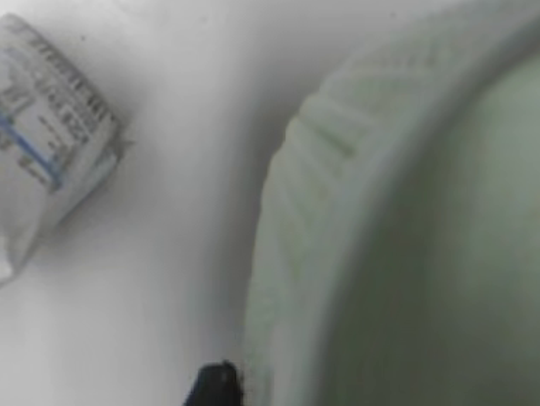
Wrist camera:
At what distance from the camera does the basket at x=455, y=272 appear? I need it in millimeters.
178 millimeters
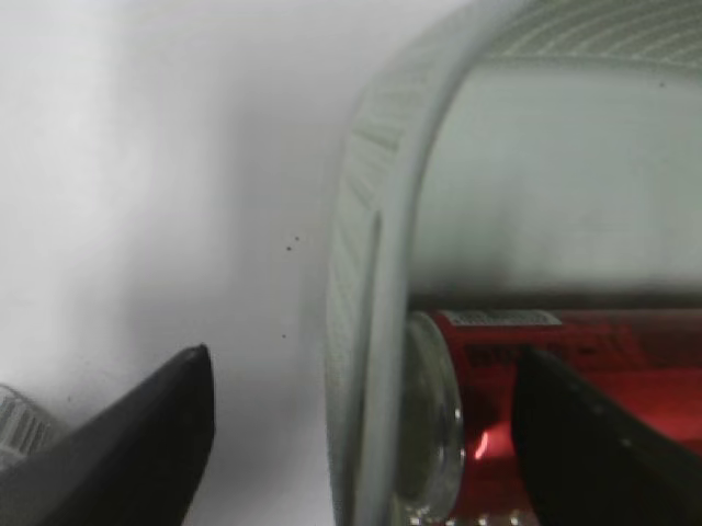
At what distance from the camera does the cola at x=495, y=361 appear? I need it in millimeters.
127 millimeters
